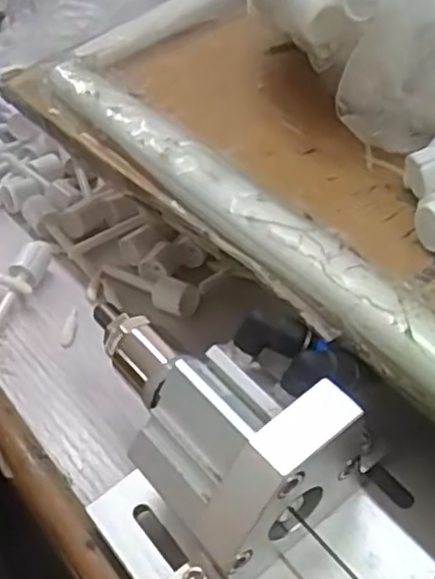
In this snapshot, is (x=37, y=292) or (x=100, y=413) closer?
(x=100, y=413)

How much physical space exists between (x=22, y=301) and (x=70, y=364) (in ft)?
0.207

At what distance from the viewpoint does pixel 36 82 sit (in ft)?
1.377

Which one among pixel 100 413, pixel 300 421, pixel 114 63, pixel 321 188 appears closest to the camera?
pixel 300 421

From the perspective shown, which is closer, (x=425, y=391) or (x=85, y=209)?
(x=425, y=391)

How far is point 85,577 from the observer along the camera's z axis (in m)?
0.297

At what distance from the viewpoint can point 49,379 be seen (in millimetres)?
392

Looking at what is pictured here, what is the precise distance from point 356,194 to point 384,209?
1.5 centimetres

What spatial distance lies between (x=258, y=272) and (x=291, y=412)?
0.227 feet

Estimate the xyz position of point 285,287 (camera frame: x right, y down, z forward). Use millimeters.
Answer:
(27, -1, 281)

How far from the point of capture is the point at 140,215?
458 millimetres

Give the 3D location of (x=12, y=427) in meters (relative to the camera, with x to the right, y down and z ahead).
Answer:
(-0.107, 0.072, 0.353)

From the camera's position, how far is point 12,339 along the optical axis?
0.413 metres

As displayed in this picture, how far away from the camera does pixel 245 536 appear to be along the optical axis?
0.783 ft

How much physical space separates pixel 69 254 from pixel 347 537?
0.265 m

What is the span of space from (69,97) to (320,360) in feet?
0.743

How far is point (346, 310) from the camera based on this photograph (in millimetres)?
262

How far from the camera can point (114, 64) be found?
1.391 feet

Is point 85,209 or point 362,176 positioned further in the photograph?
point 85,209

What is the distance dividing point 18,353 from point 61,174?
164 millimetres

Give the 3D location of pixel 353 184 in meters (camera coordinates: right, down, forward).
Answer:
(0.063, -0.048, 0.330)

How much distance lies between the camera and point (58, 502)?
318mm

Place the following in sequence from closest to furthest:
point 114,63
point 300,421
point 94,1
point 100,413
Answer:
1. point 300,421
2. point 100,413
3. point 114,63
4. point 94,1
